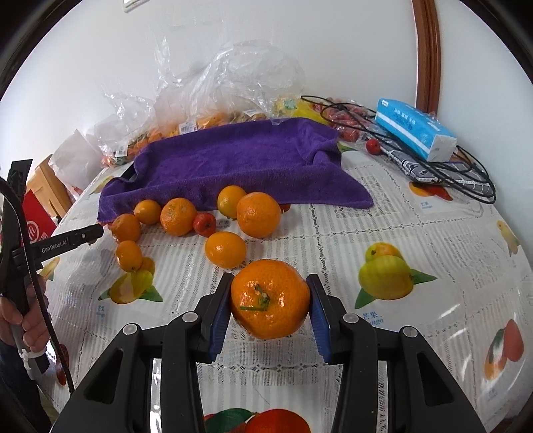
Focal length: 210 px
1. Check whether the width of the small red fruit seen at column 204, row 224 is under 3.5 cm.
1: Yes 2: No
1: Yes
